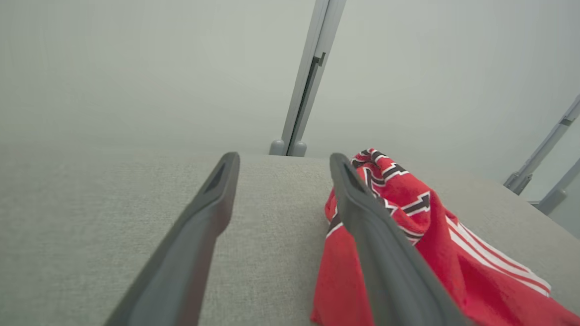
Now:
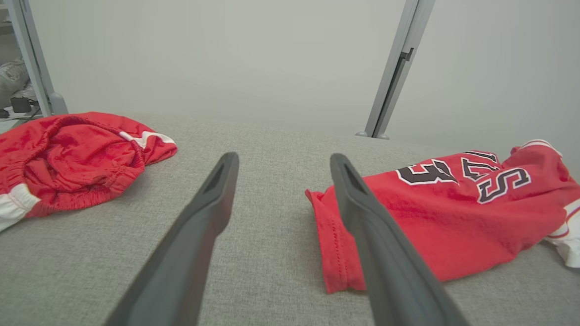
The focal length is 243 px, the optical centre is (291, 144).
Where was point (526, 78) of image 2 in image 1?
[428, 85]
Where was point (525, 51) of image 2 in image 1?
[427, 60]
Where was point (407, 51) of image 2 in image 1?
[319, 56]
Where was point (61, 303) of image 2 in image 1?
out of view
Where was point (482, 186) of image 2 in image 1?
hidden
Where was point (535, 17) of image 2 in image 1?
[436, 27]
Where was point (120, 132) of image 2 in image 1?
out of view
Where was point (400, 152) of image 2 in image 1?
[306, 178]
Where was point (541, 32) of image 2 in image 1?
[441, 41]
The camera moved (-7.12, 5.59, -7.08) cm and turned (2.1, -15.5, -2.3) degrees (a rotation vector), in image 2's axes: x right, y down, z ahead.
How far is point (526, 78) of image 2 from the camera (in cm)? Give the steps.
Same point in image 1: (428, 85)
Lens distortion: too large to triangulate
Estimated depth ~ 66.6 cm
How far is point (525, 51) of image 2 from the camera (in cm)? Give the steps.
Same point in image 1: (427, 60)
Lens distortion: too large to triangulate
Estimated depth ~ 63.0 cm
